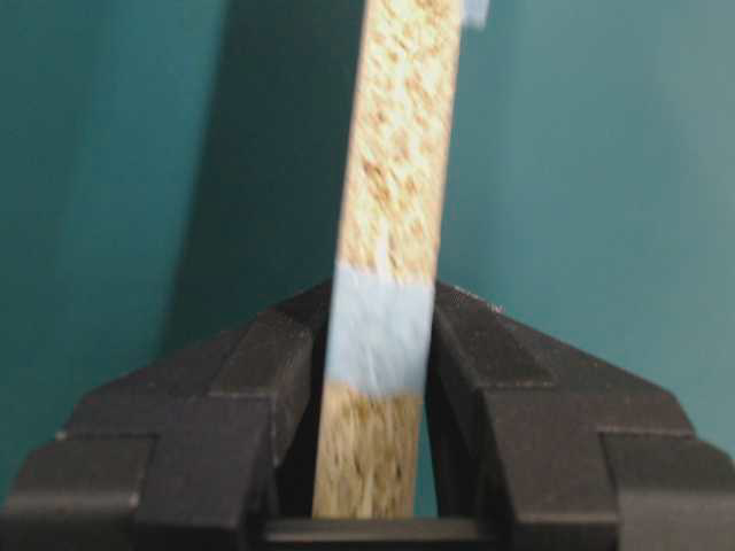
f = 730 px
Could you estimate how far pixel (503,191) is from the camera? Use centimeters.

about 17.0 cm

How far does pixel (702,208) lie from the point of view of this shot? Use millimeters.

about 162 mm

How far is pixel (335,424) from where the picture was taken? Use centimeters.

about 9.9 cm

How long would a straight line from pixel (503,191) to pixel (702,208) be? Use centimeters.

about 4.4 cm

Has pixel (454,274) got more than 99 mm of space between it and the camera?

yes

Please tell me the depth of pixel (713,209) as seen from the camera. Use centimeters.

about 16.2 cm

